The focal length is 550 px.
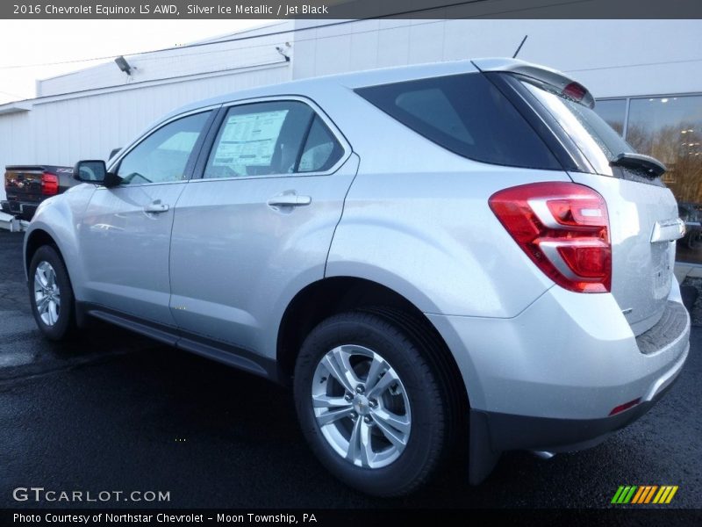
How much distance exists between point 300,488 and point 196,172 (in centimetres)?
184

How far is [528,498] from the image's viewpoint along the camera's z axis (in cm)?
242

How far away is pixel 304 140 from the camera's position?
275 centimetres

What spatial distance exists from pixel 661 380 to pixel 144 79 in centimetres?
1917

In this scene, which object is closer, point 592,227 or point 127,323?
point 592,227

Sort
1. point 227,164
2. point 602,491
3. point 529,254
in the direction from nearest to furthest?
point 529,254 < point 602,491 < point 227,164

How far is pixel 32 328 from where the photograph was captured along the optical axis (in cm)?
482

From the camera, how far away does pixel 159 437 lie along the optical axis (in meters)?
2.87

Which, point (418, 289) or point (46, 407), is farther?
point (46, 407)

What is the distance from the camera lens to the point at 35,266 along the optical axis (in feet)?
14.7

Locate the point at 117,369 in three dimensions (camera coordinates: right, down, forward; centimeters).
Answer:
(-165, 74, 389)

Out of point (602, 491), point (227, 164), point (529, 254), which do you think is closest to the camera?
point (529, 254)

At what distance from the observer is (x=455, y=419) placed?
214cm

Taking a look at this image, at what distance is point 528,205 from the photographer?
193 centimetres

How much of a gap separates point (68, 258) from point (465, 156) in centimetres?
315

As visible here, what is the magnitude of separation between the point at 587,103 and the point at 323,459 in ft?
7.13

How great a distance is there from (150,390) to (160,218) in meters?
1.11

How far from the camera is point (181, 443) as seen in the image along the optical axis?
282 centimetres

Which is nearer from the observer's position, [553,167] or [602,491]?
[553,167]

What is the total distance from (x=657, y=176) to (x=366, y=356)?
163cm

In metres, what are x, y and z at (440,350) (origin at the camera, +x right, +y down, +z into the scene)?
(0.35, 0.34, 2.16)

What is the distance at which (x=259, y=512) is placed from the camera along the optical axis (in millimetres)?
2291

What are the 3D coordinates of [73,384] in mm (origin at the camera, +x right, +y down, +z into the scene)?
(-1795, 780, 3572)
